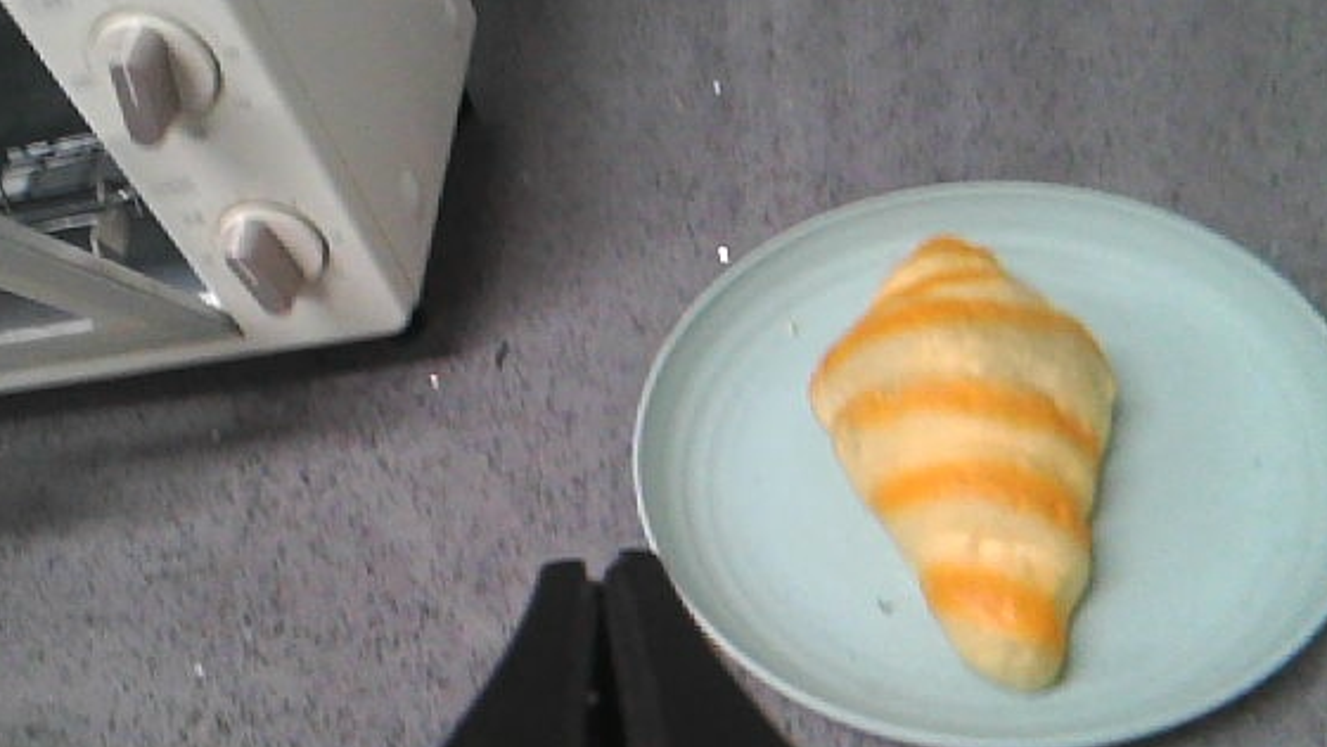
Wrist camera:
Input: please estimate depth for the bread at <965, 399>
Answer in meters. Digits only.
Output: 0.317
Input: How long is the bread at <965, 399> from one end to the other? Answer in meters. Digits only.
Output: 0.110
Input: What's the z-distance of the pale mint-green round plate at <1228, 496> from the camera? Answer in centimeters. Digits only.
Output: 32.5
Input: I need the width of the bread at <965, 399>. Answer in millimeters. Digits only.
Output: 79
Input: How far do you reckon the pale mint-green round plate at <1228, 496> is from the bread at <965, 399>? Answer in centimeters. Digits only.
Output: 8.0
